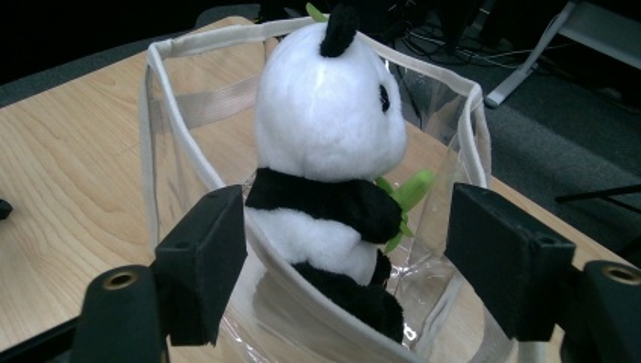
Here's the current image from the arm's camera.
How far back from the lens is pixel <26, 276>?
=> 28.9 centimetres
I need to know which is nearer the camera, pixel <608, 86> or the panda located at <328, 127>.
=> the panda located at <328, 127>
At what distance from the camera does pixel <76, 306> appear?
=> 27.9 centimetres
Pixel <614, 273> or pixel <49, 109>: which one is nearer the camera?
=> pixel <614, 273>
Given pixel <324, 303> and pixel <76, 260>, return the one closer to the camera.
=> pixel <324, 303>
